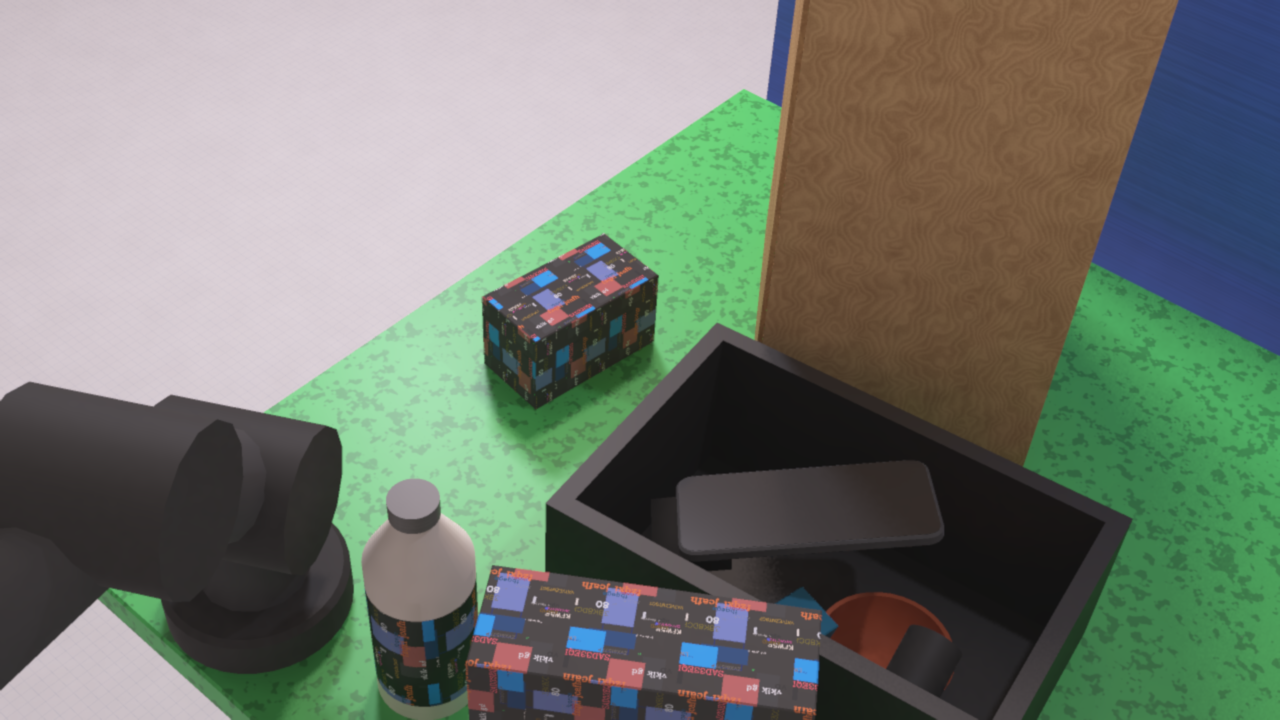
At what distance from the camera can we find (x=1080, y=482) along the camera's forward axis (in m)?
1.104

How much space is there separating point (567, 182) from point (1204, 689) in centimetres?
169.3

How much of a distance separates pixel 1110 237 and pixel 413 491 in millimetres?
756

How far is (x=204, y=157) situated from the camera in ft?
8.272

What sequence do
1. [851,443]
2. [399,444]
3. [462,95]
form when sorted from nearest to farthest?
[851,443]
[399,444]
[462,95]

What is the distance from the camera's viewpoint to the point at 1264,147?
1192 mm

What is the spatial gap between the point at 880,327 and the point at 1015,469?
0.141 meters

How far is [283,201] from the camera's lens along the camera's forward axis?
8.028 ft

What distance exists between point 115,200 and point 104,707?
0.969 meters

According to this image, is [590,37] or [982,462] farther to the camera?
[590,37]

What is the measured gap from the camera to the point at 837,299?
3.327ft

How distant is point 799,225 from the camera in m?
0.975

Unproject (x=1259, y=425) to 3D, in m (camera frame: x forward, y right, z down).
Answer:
(1.155, 0.476, 0.050)

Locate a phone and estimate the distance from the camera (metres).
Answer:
(807,511), 0.929 metres

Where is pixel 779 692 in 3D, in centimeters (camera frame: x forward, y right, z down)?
(72.2, 6.7, 16.0)

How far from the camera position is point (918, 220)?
960 mm

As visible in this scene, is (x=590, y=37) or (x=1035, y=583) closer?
(x=1035, y=583)

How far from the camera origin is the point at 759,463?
107.6cm
